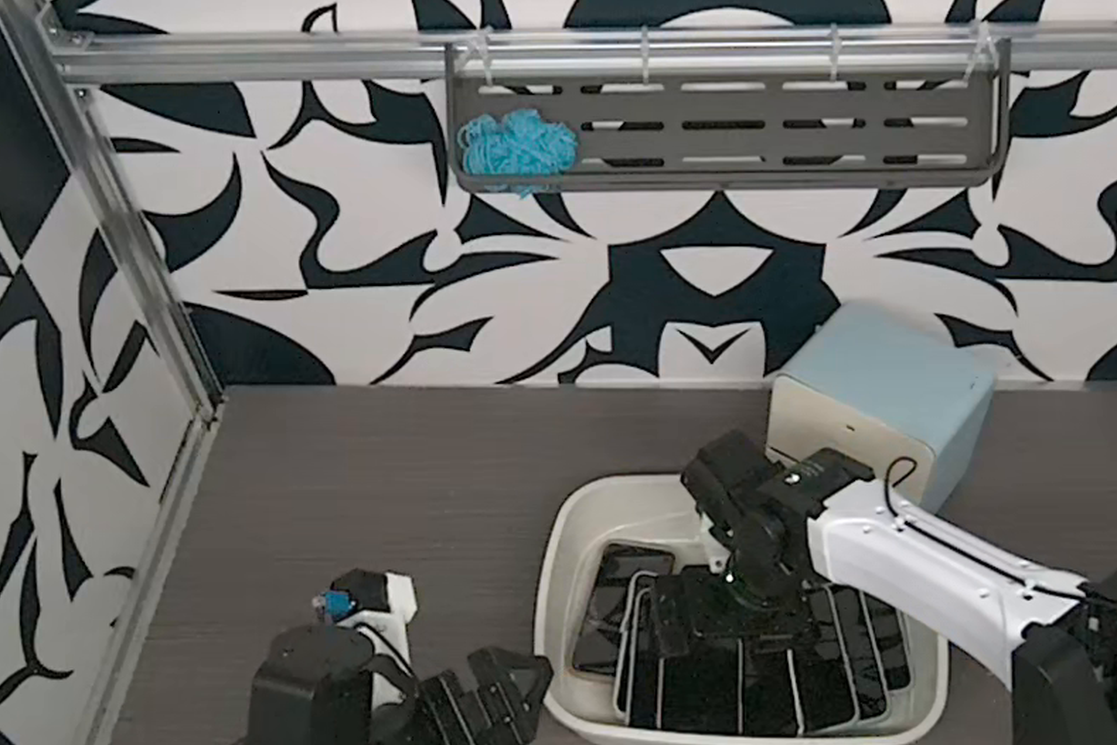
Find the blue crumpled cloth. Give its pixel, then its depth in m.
(521, 150), 0.922 m
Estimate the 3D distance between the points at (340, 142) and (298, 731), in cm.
66.5
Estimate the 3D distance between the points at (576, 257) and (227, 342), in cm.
41.7
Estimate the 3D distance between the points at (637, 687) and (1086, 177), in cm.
66.3
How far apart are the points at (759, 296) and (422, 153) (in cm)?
37.8
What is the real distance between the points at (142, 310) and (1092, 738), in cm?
101.7
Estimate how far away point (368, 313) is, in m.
1.181
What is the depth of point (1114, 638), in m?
0.607
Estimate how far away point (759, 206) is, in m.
1.092
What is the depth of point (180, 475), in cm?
121.5
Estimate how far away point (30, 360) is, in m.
0.953
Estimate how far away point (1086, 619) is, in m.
0.599
